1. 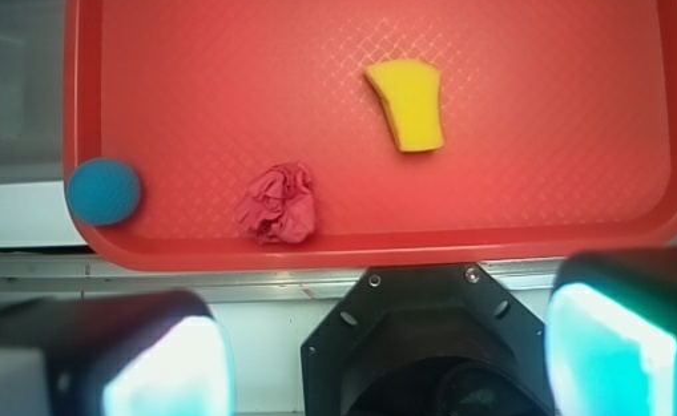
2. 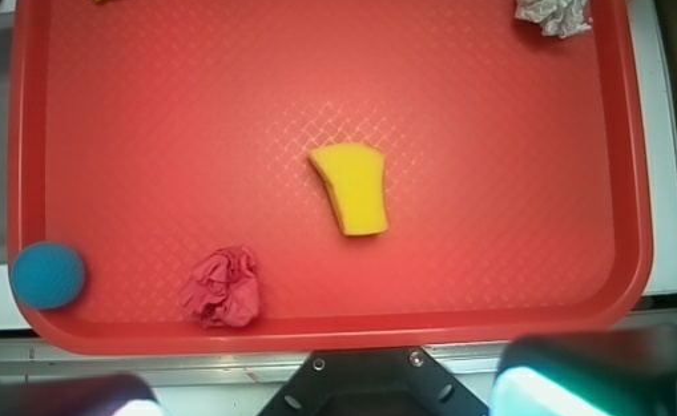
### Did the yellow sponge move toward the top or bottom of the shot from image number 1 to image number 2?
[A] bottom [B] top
[A] bottom

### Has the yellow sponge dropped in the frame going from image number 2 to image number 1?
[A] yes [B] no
[B] no

